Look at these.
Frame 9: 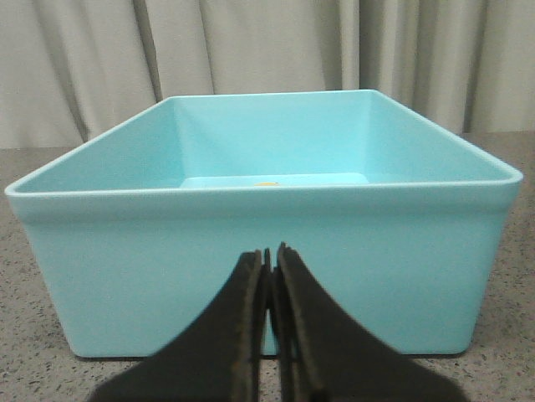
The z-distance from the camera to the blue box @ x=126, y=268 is 7.9 inches.
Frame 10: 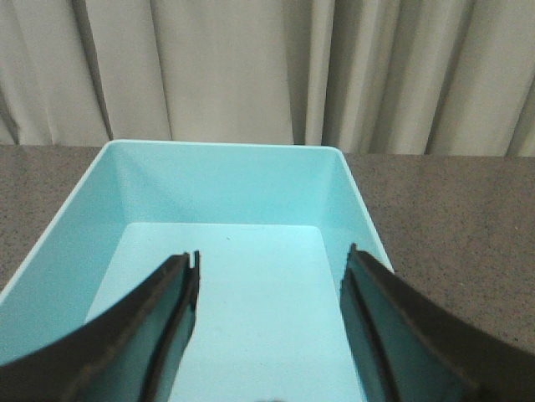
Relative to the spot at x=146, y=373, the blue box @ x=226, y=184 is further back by 14.3 inches.
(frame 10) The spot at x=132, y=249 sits 16.8 inches from the camera.
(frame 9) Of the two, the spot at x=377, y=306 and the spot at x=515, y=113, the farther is the spot at x=515, y=113.
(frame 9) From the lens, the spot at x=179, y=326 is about 8.5 inches away.
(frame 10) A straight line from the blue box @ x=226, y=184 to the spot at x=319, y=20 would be 10.6 inches long.
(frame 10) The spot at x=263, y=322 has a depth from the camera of 14.1 inches.
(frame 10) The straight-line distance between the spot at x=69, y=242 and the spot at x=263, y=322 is 6.8 inches.
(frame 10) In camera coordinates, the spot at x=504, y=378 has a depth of 2.4 inches.
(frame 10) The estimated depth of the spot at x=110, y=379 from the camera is 2.7 inches.
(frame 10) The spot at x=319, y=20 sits 21.7 inches from the camera.
